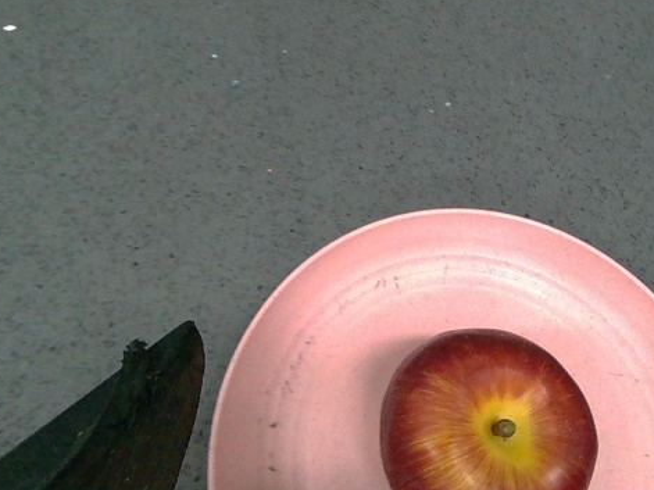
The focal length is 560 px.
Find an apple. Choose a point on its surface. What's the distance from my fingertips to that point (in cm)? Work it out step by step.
Where the fingertips would meet: pixel (434, 345), depth ~ 10.2 cm
Apple: pixel (488, 437), depth ~ 18.4 cm
Ahead = object depth - fingertip depth = 18.4 - 10.2 = 8.2 cm
Right of the fingertips ~ 2.6 cm
Down from the fingertips ~ 4.6 cm
Distance = sqrt(ahead**2 + right**2 + down**2) = sqrt(8.2**2 + 2.6**2 + 4.6**2) = 9.8 cm
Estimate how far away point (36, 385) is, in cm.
25.5
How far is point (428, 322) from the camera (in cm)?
28.0
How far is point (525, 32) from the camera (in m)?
0.417
